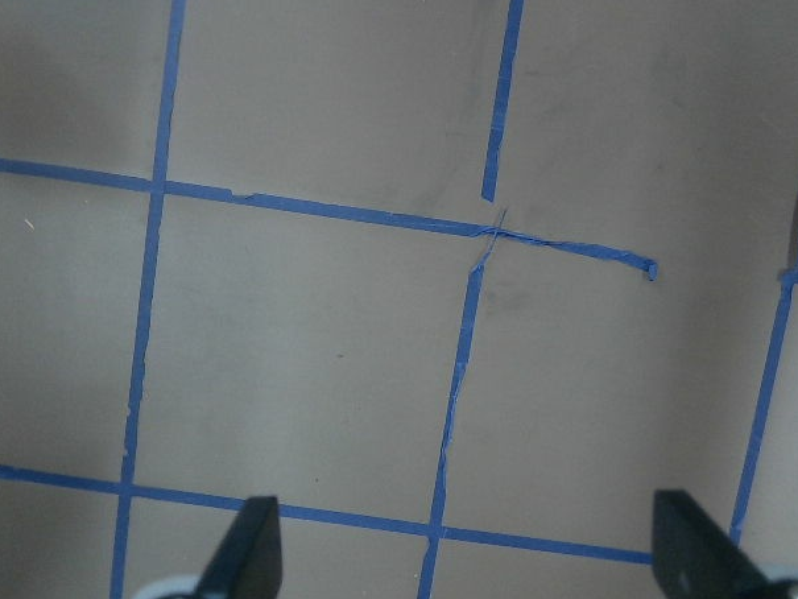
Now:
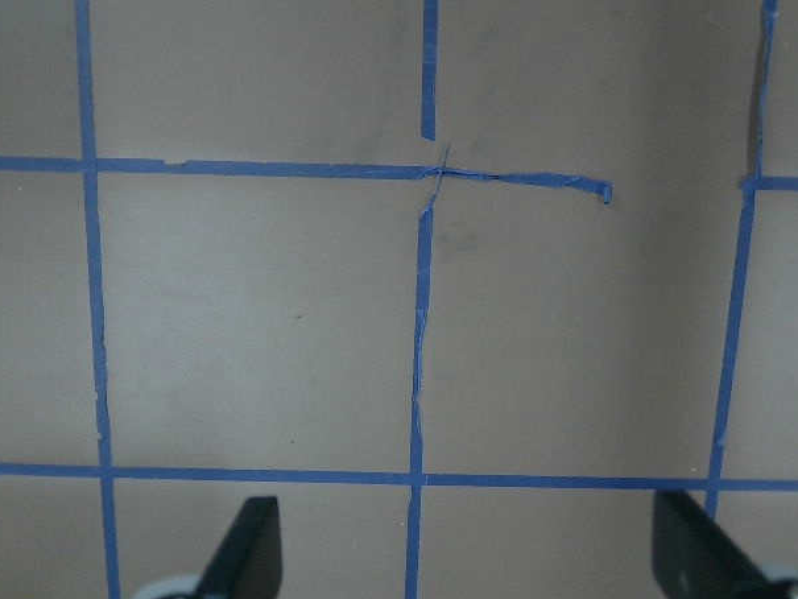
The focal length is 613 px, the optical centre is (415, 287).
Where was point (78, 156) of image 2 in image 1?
[149, 177]
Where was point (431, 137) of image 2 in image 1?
[491, 199]
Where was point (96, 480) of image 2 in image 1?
[115, 497]
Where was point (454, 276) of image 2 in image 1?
[496, 333]
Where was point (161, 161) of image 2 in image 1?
[228, 191]
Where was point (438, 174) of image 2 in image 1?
[493, 234]
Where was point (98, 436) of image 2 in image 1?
[123, 452]
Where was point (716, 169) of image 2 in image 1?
[758, 260]
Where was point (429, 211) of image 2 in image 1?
[480, 268]
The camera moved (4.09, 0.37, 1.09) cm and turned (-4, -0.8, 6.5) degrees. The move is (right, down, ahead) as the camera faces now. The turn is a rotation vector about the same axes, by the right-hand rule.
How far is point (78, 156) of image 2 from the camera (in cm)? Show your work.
Same point in image 1: (149, 177)
Lens distortion: small
Without the rotation = (149, 177) rotated by (4, 0.8, -6.5) degrees = (142, 164)
Parallax in x = 142 - 78 = 64 px
Pixels from centre = 142 - 415 = -273 px
Depth = (focal length * move right - pixels from centre * move ahead) / parallax = (613 * 4.09 - (-273) * 1.09) / 64 = (2507.17 - (-297.57)) / 64 = 2804.74 / 64 = 43.8 cm
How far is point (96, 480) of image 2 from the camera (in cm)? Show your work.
Same point in image 1: (115, 497)
Lens distortion: small
Without the rotation = (115, 497) rotated by (4, 0.8, -6.5) degrees = (155, 480)
Parallax in x = 155 - 96 = 59 px
Pixels from centre = 155 - 415 = -260 px
Depth = (focal length * move right - pixels from centre * move ahead) / parallax = (613 * 4.09 - (-260) * 1.09) / 59 = (2507.17 - (-283.4)) / 59 = 2790.57 / 59 = 47.3 cm
